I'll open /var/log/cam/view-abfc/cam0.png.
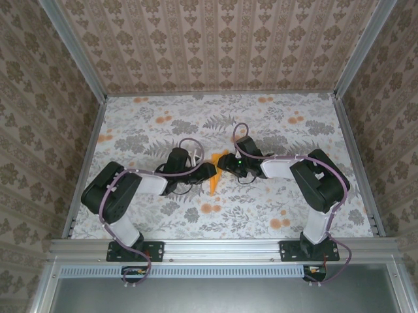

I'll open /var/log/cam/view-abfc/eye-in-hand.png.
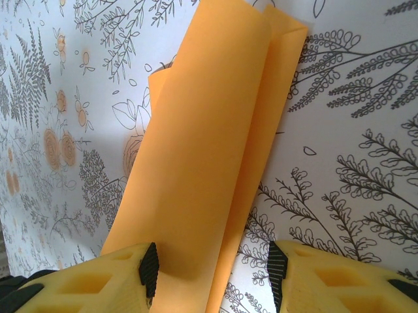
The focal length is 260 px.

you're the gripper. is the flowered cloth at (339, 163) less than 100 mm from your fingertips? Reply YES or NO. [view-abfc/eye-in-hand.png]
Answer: YES
